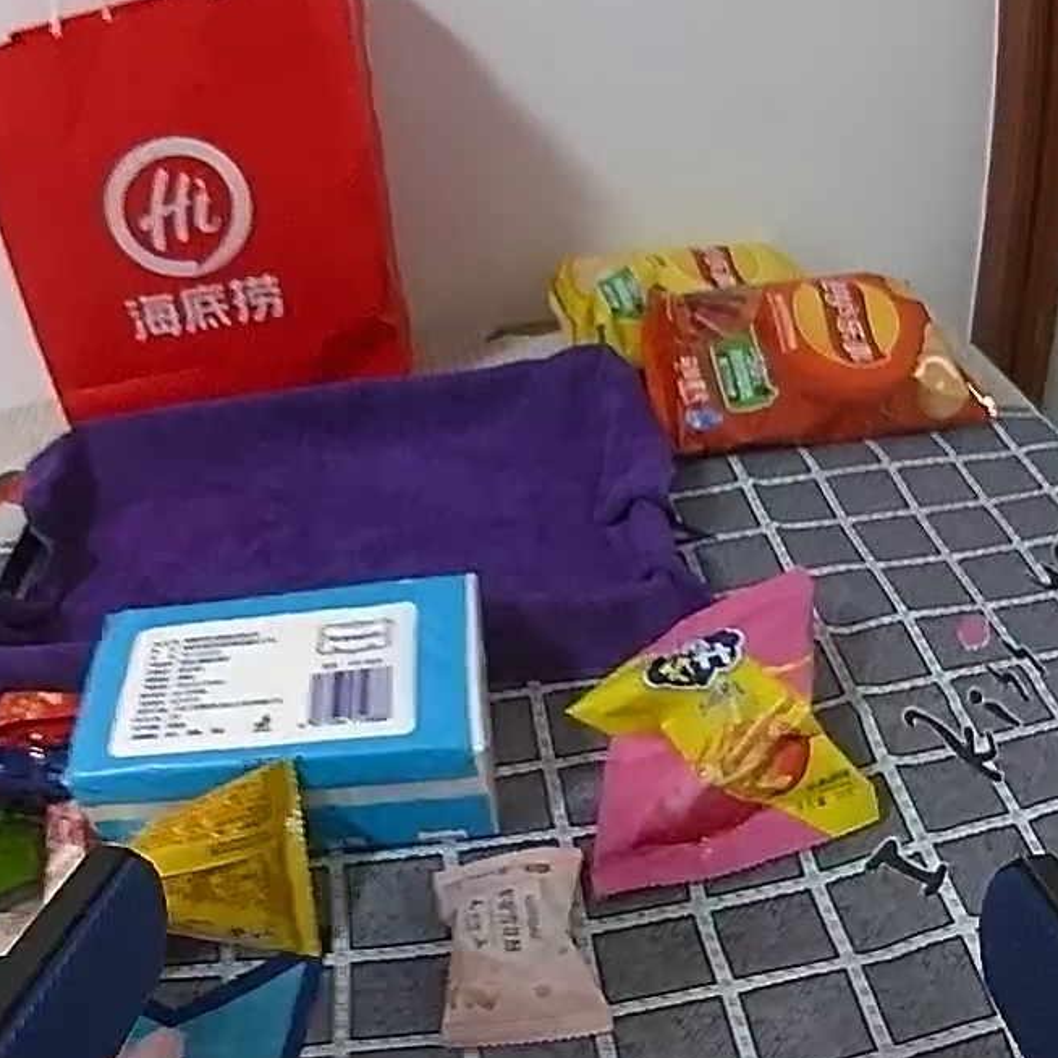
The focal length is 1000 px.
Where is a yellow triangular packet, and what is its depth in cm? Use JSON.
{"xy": [233, 861], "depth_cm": 30.6}
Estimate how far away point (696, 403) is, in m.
0.523
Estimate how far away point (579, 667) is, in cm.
42.0
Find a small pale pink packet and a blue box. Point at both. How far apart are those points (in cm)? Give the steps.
Small pale pink packet: pixel (516, 942), depth ~ 31.7 cm
Blue box: pixel (290, 699), depth ~ 34.3 cm
Offset across the image ~ 11.3 cm
Depth offset = 34.3 - 31.7 = 2.6 cm
Distance = sqrt(offset across the image**2 + depth offset**2) = sqrt(11.3**2 + 2.6**2) = 11.6 cm
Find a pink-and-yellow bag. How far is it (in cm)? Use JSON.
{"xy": [719, 748], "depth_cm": 33.3}
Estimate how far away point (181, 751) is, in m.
0.328
